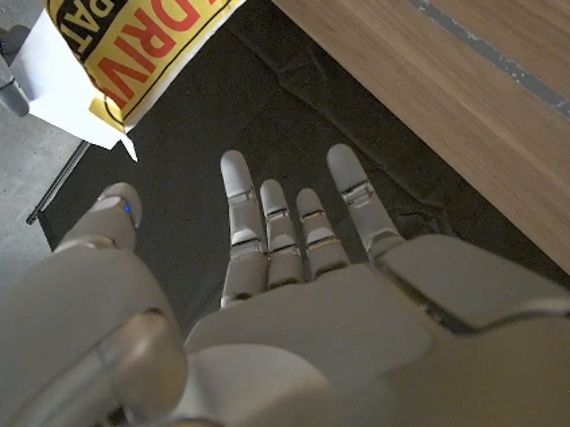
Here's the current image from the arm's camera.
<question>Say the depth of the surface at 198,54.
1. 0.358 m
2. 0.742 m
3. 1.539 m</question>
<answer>2</answer>
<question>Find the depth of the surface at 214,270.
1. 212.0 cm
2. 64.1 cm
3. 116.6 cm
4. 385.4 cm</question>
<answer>2</answer>
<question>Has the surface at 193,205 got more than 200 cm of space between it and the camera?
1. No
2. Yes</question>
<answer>1</answer>
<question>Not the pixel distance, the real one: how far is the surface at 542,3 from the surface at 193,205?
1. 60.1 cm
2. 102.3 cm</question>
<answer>1</answer>
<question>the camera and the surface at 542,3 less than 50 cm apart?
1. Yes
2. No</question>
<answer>1</answer>
